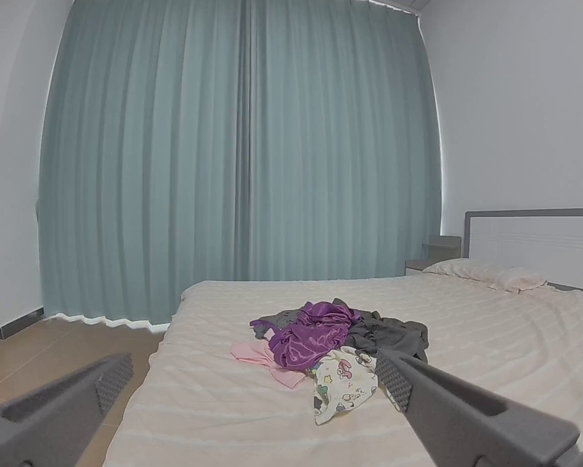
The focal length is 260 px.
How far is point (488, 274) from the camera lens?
132.3cm

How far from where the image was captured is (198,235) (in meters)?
1.713

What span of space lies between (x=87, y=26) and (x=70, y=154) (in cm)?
115.4

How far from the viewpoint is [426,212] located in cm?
216.4

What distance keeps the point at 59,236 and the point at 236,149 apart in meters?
1.478

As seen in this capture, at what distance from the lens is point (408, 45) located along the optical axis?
6.781 ft

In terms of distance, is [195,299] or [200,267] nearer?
[195,299]

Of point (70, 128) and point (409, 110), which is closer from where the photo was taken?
point (70, 128)

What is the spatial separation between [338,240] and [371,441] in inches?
63.93

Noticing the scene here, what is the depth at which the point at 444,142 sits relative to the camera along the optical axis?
6.923 ft

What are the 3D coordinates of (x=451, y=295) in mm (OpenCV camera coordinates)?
(822, 311, 1226)

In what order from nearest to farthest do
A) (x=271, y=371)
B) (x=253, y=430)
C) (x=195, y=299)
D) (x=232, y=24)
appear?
(x=253, y=430) < (x=271, y=371) < (x=195, y=299) < (x=232, y=24)

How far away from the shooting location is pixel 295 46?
1.807m

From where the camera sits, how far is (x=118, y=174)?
1.553 metres

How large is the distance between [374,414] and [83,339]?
176.5cm

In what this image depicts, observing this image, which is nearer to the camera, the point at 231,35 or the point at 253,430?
the point at 253,430

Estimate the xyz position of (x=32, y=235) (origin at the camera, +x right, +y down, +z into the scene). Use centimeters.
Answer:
(-184.9, 2.7, 132.6)

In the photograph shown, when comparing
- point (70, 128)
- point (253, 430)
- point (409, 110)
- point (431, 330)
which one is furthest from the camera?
point (409, 110)

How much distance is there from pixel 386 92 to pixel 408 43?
27.30 inches

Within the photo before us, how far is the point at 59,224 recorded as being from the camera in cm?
144.7

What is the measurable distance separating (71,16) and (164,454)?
2953 mm

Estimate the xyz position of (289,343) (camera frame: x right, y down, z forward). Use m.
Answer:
(-0.001, 0.266, 0.607)

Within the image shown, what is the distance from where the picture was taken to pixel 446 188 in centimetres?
213.8
